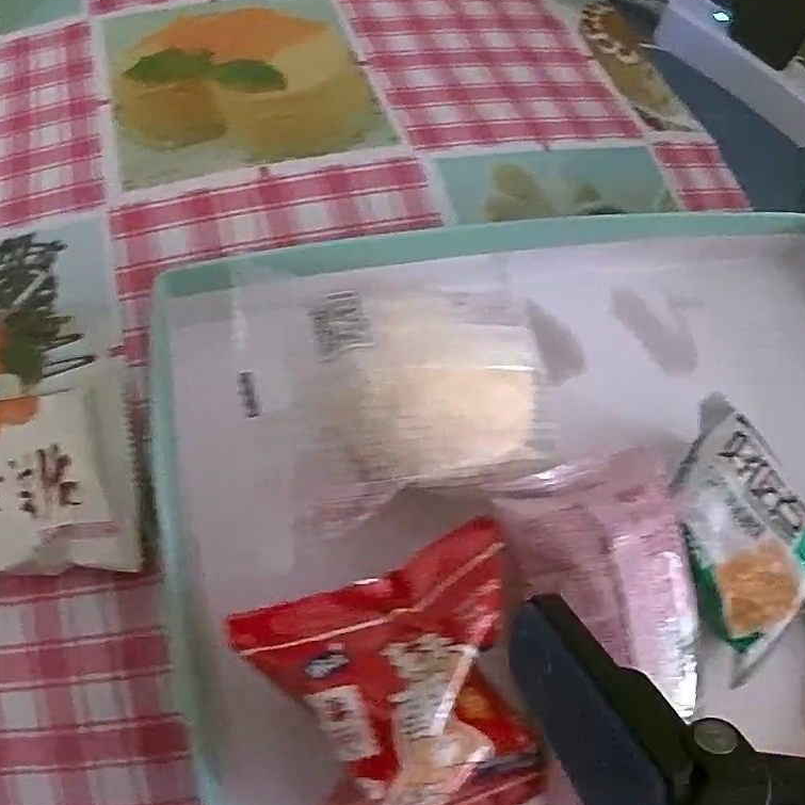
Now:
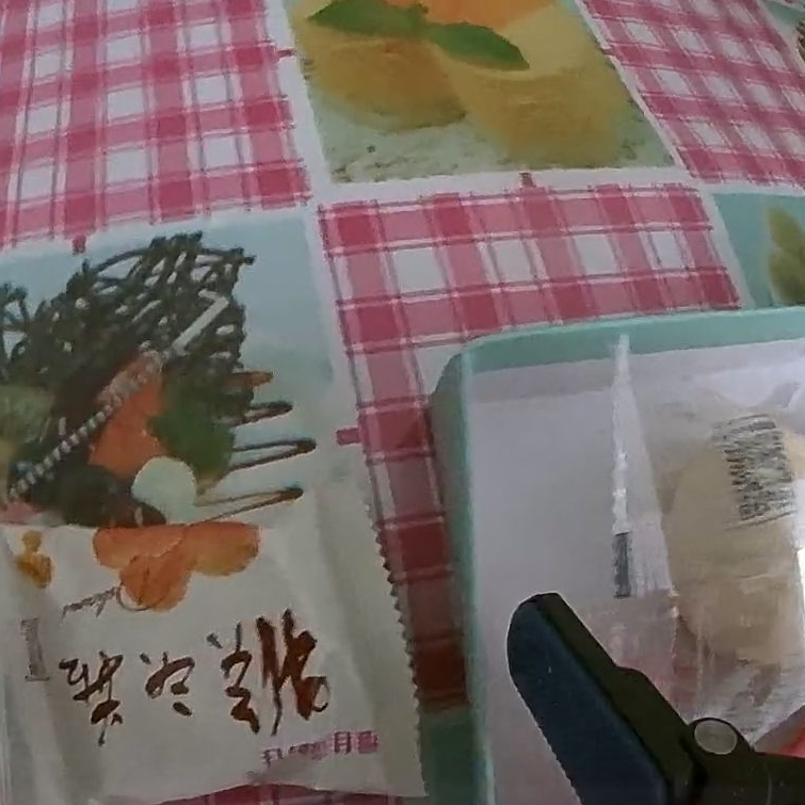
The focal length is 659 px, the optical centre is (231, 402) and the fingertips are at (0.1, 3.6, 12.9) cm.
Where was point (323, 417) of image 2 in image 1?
[102, 340]
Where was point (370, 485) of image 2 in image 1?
[129, 379]
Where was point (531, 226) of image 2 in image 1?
[262, 203]
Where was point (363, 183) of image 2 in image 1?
[142, 189]
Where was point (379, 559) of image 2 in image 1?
[125, 420]
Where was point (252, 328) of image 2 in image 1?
[61, 290]
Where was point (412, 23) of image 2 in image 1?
[199, 67]
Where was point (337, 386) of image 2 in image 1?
[112, 320]
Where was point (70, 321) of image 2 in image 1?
out of view
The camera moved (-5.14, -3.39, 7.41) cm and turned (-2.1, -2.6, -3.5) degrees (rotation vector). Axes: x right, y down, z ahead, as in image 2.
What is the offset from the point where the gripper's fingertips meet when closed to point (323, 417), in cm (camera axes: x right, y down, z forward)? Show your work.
Same point in image 1: (102, 340)
Lens distortion: small
With the camera's turn undone = (102, 340) rotated by (2.1, 2.6, 3.5) degrees = (137, 309)
Parallax in x = 137 − 323 = -186 px
Pixels from centre = 137 − 231 = -94 px
Depth = (focal length × move right − pixels from centre × move ahead) / parallax = (659 × (-5.14) − (-94) × 7.41) / (-186) = (-3387.26 − (-696.54)) / (-186) = -2690.72 / (-186) = 14.5 cm
Right of the camera = (x − centre x) × depth / focal length = (323 − 231) × 14.5 / 659 = 2.0 cm
Down from the camera = (y − centre y) × depth / focal length = (417 − 402) × 14.5 / 659 = 0.3 cm
From the fingertips = (right, down, depth) − fingertips = (2.0, 0.3, 14.5) − (0.1, 3.6, 12.9) = (1.9, -3.3, 1.6) cm
Would the fingertips close on that exact spot? no
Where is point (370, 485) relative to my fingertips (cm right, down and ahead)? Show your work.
Same point in image 1: (129, 379)
Lens distortion: small
With the camera's turn undone = (129, 379) rotated by (2.1, 2.6, 3.5) degrees = (162, 350)
Parallax in x = 162 − 370 = -208 px
Pixels from centre = 162 − 231 = -69 px
Depth = (focal length × move right − pixels from centre × move ahead) / parallax = (659 × (-5.14) − (-69) × 7.41) / (-208) = (-3387.26 − (-511.29)) / (-208) = -2875.97 / (-208) = 13.8 cm
Right of the camera = (x − centre x) × depth / focal length = (370 − 231) × 13.8 / 659 = 2.9 cm
Down from the camera = (y − centre y) × depth / focal length = (485 − 402) × 13.8 / 659 = 1.7 cm
From the fingertips = (right, down, depth) − fingertips = (2.9, 1.7, 13.8) − (0.1, 3.6, 12.9) = (2.8, -1.9, 0.9) cm
Would the fingertips close on that exact spot? maybe
